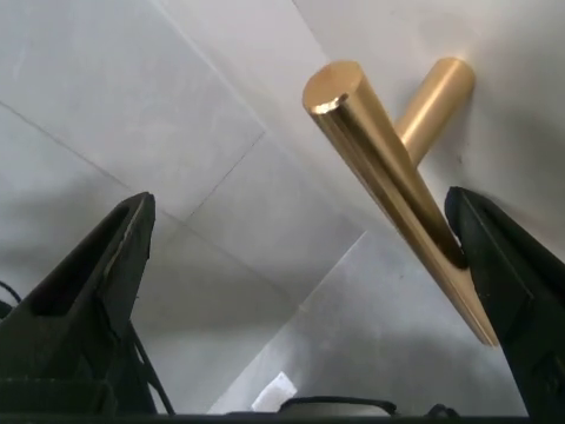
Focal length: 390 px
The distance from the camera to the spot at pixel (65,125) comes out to 48.1 cm.
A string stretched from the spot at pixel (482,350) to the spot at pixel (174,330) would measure 54.7 cm.
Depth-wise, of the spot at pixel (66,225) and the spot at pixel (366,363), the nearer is the spot at pixel (66,225).
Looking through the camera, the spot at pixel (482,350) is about 65.1 cm away.
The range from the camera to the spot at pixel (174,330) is 73.2 cm.
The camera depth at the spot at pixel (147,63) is 48.9 cm.
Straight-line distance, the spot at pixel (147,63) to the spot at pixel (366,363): 64.9 cm.
